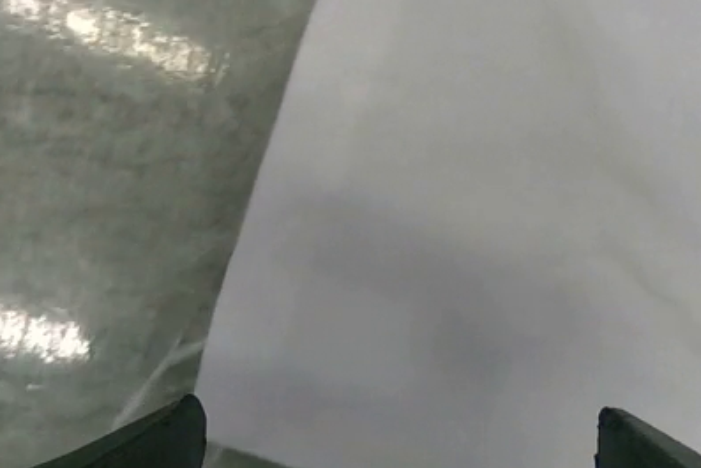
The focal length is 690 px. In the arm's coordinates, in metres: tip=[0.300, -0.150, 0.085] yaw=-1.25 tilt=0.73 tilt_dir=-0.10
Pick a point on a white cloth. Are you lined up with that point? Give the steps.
White cloth: at (581, 168)
Spot straight below the gripper: (325, 344)
Offset right in the image ≈ 0.087 m
Offset up in the image ≈ 0.055 m
Image right, in the arm's axes = (cos(yaw), sin(yaw)) = (cos(-1.25), sin(-1.25)) = (0.315, -0.949)
Image up, in the arm's axes = (-sin(yaw), cos(yaw)) = (0.949, 0.315)
Move = offset right × image right + offset up × image up = 0.087 × (0.315, -0.949) + 0.055 × (0.949, 0.315) = (0.080, -0.065) m
New position = tip + move = (0.300, -0.150) + (0.080, -0.065) = (0.380, -0.215) m
Length of the move = √(0.080² + (-0.065)²) = 0.103 m
Lined up (within 0.02 m)? 0.103 ≥ 0.02, so no
